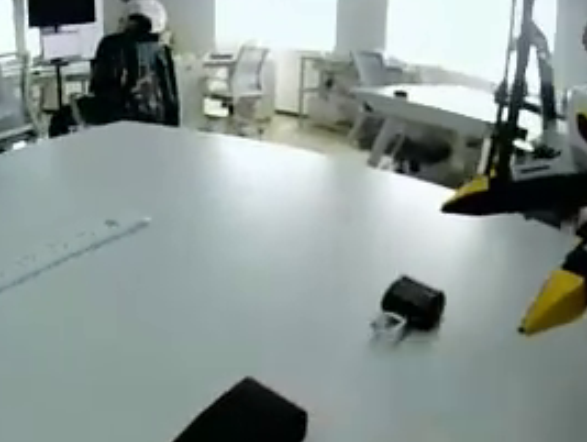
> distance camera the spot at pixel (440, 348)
375 millimetres
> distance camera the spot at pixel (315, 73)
5047 millimetres
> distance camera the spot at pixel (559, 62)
3907 millimetres
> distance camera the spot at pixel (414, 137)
3109 millimetres
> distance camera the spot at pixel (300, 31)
5106 millimetres
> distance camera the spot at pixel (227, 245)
506 millimetres
